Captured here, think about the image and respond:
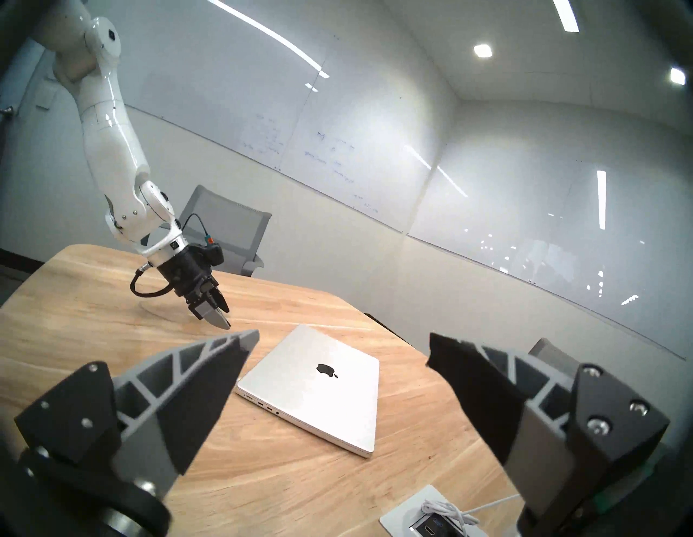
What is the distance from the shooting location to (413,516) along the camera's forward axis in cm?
26.7

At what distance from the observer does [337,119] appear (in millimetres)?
2243

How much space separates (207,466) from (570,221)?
2887 mm

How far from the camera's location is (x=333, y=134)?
2.279 metres

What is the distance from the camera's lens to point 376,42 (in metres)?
2.176

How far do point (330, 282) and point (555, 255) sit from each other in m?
2.167

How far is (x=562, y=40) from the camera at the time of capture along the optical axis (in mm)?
1546

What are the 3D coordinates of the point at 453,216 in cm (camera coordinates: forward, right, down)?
(291.2, 124.7, -52.6)

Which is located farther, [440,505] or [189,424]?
[440,505]

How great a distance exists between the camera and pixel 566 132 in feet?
7.140

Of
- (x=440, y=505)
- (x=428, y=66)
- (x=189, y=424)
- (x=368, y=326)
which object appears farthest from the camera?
(x=428, y=66)

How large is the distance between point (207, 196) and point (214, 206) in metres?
0.072

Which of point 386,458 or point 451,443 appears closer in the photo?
point 386,458

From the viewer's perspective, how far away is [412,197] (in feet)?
10.464

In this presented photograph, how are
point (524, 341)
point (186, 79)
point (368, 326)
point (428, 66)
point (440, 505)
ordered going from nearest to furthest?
point (440, 505)
point (368, 326)
point (186, 79)
point (524, 341)
point (428, 66)

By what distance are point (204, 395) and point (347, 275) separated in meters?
2.911

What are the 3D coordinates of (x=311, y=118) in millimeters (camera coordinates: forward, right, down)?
(2107, -263, -1195)

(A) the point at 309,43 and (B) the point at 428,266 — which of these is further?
(B) the point at 428,266

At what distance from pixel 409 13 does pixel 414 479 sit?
3268 mm

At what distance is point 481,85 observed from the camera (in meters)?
2.671

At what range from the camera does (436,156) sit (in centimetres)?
318.3

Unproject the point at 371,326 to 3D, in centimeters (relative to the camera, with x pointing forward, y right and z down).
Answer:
(92.9, 10.1, 22.6)

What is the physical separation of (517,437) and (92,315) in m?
0.553
